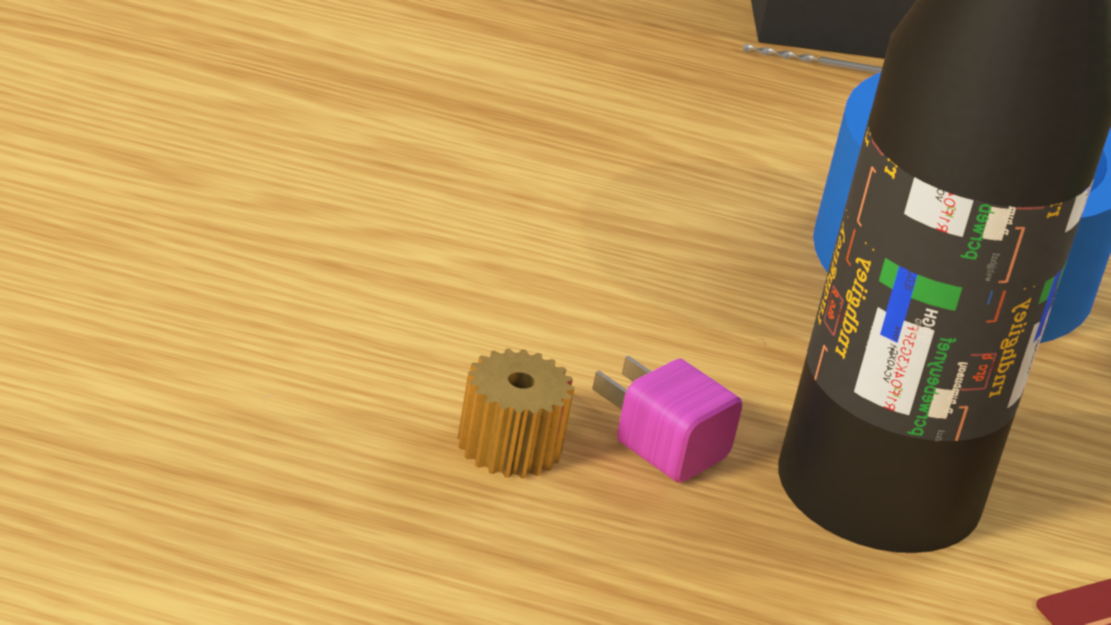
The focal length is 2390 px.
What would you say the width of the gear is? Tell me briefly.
The width of the gear is 29mm.

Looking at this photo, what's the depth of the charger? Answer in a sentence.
In this image, the depth of the charger is roughly 663mm.

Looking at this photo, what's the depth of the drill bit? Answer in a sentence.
The range from the camera to the drill bit is 891mm.

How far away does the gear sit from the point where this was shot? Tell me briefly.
The depth at the gear is 651mm.

